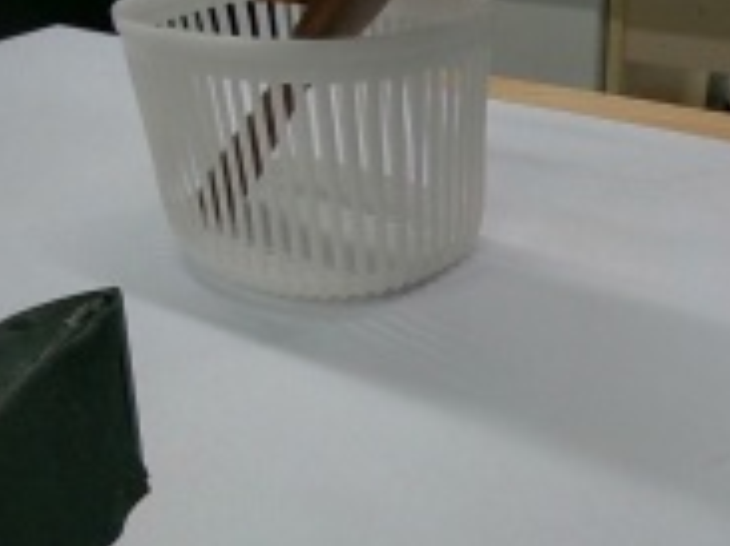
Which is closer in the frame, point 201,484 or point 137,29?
point 201,484

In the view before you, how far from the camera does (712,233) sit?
1.089ft

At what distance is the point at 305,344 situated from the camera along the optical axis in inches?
11.46

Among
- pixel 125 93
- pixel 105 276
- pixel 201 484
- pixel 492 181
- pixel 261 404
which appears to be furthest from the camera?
pixel 125 93

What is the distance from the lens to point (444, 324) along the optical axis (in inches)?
11.53

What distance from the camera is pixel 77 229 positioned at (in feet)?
1.256

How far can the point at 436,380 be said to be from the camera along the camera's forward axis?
26.7 centimetres

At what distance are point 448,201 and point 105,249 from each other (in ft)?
0.487

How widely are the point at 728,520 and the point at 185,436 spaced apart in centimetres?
14.9

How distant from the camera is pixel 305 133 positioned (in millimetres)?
273

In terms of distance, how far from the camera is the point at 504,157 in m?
0.415

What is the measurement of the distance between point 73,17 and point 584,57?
0.914 m

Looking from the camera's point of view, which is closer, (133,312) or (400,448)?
(400,448)

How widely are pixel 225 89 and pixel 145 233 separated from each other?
0.370 feet

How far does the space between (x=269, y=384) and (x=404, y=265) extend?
65 mm

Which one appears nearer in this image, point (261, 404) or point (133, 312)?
point (261, 404)

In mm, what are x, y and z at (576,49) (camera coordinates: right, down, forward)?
(374, -394, 1491)

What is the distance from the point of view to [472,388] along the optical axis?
0.261 metres

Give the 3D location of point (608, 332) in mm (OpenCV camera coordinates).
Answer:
(81, 20, 281)

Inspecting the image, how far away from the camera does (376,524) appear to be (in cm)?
21.7

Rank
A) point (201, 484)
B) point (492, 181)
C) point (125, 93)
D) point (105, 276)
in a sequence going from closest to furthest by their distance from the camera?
1. point (201, 484)
2. point (105, 276)
3. point (492, 181)
4. point (125, 93)

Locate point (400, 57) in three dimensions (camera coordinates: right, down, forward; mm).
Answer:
(11, -65, 261)

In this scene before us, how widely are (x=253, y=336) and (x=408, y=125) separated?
3.47 inches
